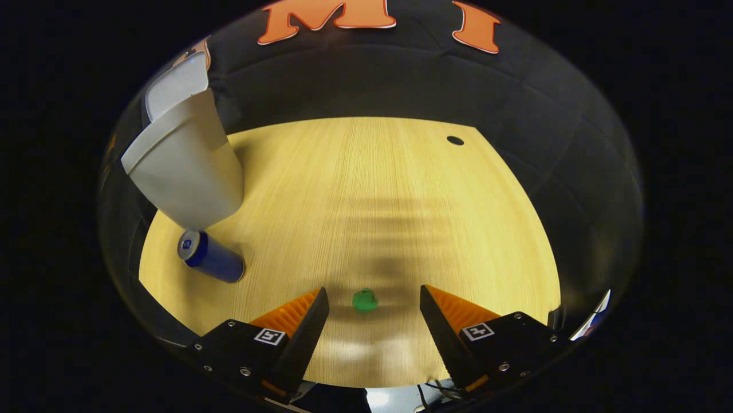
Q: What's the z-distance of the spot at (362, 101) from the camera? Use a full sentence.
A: The distance from the camera to the spot at (362, 101) comes out to 46.0 cm.
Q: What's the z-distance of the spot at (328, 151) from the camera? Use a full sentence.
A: The distance from the camera to the spot at (328, 151) comes out to 37.7 cm.
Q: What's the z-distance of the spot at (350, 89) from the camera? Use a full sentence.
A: The distance from the camera to the spot at (350, 89) comes out to 41.9 cm.
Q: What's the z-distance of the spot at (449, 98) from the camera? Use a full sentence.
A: The distance from the camera to the spot at (449, 98) comes out to 41.7 cm.
